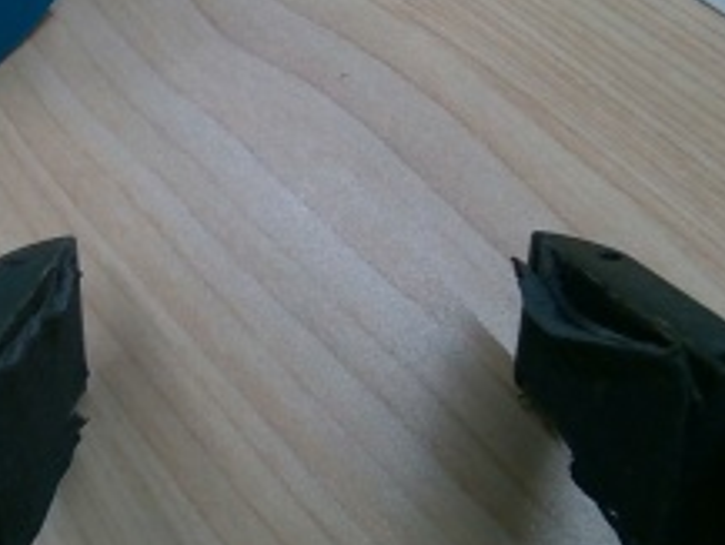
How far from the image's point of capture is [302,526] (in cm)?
9.9

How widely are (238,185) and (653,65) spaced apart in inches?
3.27

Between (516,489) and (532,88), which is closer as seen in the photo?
(516,489)

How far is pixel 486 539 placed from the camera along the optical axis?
0.336 feet

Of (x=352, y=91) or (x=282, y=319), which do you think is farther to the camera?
(x=352, y=91)

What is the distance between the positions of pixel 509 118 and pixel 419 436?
6.1cm

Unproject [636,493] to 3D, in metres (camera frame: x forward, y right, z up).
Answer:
(0.075, 0.025, -0.021)

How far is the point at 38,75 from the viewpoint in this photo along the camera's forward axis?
12.5cm

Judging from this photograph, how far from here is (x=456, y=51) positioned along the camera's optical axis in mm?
141

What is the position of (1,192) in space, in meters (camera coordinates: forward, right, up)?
(0.114, -0.060, 0.013)

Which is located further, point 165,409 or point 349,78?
point 349,78

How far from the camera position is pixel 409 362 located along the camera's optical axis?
112 mm

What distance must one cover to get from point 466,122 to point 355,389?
0.178 ft

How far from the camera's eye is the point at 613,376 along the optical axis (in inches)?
2.99

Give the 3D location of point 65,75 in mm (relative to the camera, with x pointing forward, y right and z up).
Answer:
(126, -55, 36)

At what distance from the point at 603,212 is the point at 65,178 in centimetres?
9.1

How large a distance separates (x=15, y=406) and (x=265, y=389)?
0.046m

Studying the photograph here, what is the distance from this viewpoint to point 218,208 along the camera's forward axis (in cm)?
11.8

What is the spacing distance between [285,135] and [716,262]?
0.073 metres

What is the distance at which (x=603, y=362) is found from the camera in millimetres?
77

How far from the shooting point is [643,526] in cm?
7.4
